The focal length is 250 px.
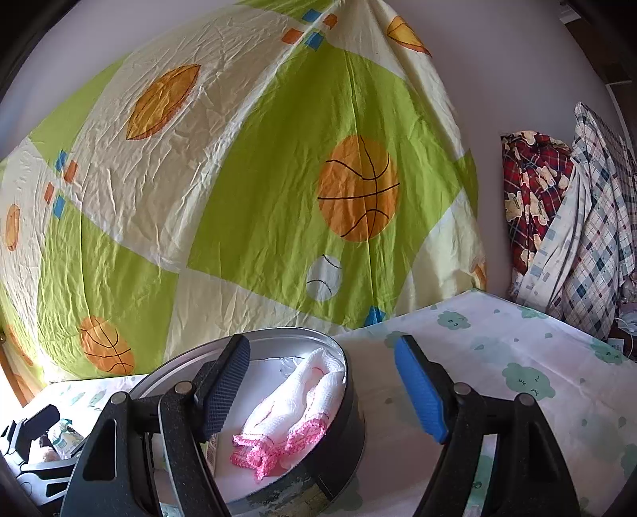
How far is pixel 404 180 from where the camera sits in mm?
359

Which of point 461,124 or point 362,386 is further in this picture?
point 461,124

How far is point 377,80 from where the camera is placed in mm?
316

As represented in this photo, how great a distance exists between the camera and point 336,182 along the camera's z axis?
13.84 inches

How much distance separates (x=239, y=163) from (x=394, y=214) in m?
0.250

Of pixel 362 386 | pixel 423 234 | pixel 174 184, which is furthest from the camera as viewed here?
pixel 423 234

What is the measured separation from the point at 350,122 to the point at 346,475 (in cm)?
43.8

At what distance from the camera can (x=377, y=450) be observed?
167mm

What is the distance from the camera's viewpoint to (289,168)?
1.132ft

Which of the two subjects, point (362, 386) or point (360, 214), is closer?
point (362, 386)

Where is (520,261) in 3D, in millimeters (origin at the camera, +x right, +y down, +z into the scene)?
(433, -26, 403)

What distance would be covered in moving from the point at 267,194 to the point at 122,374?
1.596 feet

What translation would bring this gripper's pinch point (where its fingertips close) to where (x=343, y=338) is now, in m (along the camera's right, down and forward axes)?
(0.035, 0.068, 0.256)

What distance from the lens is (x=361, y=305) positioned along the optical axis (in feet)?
1.311

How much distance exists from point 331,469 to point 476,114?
62.2 centimetres

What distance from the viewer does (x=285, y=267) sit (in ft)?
1.236

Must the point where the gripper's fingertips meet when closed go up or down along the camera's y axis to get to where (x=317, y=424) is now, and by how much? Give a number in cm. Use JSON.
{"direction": "down", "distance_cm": 5.5}

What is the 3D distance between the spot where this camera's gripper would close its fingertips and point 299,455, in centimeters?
8.7

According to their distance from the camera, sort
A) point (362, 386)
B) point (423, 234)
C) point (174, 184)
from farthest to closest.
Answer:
point (423, 234), point (174, 184), point (362, 386)

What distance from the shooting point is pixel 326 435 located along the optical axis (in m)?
0.127

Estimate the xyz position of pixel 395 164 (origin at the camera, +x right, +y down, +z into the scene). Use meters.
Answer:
(0.119, -0.175, 0.353)

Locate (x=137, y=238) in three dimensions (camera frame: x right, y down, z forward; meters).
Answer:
(-0.289, -0.057, 0.304)

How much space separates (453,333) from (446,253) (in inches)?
5.53

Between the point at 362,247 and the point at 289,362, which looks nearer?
the point at 289,362

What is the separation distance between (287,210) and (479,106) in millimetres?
483

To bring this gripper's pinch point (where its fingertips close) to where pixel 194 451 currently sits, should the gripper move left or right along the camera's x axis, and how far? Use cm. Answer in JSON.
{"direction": "left", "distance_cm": 3.5}

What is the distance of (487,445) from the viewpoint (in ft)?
0.414
